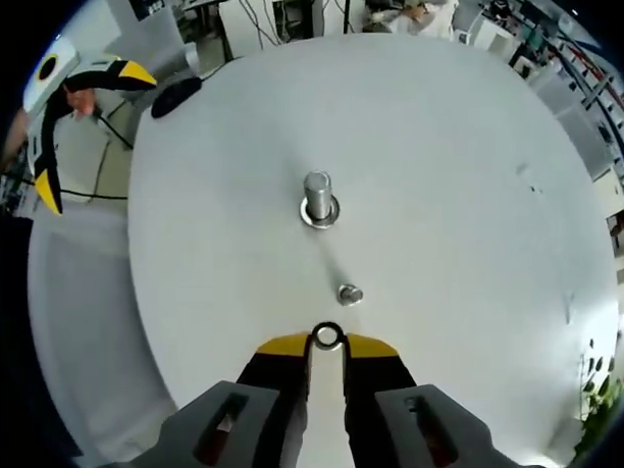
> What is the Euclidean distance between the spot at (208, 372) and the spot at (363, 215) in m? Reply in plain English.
My estimate is 0.228 metres.
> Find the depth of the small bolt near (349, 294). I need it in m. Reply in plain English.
The camera is 0.180 metres from the small bolt near (349, 294).
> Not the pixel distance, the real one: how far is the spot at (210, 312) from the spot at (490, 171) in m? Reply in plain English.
Straight line: 0.389 metres.
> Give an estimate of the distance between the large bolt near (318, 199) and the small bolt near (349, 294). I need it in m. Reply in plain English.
Estimated: 0.085 metres.
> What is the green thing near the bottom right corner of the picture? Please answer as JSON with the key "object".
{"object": "plant"}
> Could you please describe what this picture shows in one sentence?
A wide-angle view looks down on a pale tabletop holding a few small metal parts, with a black and yellow gripper at the bottom edge and a cluttered room in the background.
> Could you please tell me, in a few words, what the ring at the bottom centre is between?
The two yellow-tipped gripper fingers
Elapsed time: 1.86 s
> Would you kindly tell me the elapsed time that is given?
The elapsed time is 1.86 s.
